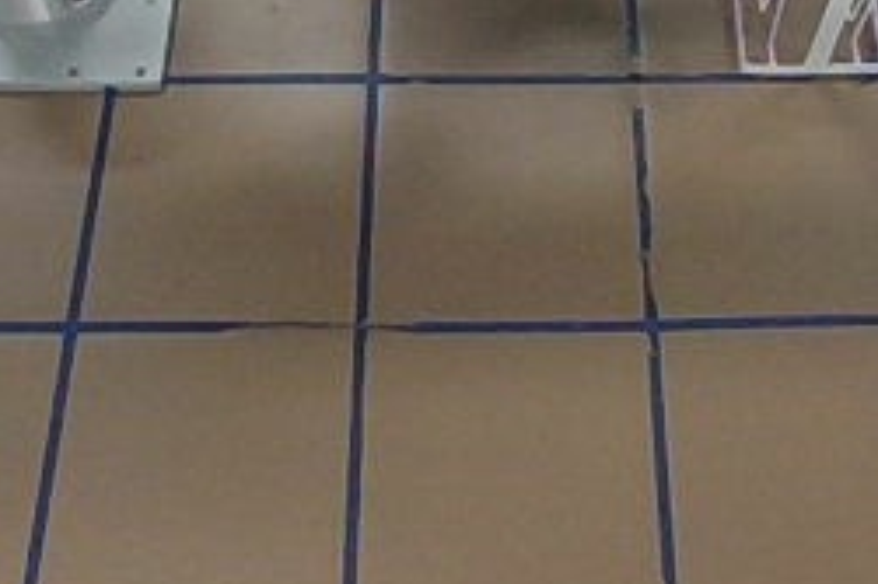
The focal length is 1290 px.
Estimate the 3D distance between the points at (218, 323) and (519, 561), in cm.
31.1
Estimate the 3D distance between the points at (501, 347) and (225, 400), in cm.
22.6
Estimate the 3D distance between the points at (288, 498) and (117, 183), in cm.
32.2
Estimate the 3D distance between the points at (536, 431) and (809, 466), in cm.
21.3
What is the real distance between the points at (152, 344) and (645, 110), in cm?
47.0
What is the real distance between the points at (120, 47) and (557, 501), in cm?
56.7
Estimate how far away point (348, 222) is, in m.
1.108
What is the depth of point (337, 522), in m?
0.983
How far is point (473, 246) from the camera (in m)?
1.097
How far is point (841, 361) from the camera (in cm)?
104.4
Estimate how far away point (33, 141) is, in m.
1.150
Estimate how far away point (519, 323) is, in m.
1.061
